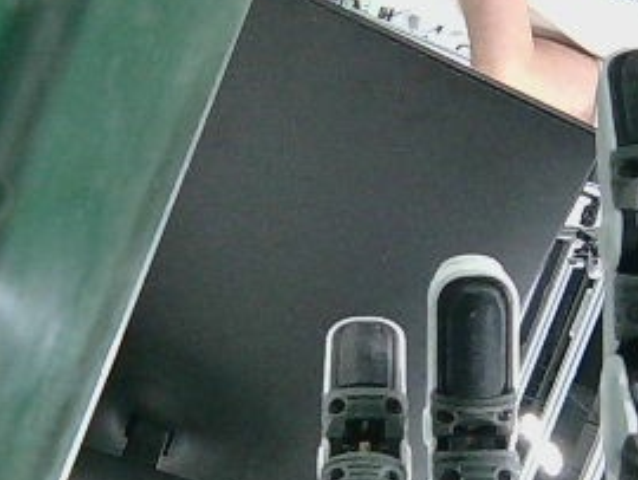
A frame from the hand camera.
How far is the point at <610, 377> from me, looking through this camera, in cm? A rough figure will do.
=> 17
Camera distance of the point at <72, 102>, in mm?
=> 112
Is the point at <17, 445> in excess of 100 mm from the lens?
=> Yes.
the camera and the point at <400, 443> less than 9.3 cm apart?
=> No.
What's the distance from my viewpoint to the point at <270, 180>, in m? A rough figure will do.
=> 0.55
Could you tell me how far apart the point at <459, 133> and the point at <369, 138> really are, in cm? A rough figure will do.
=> 4
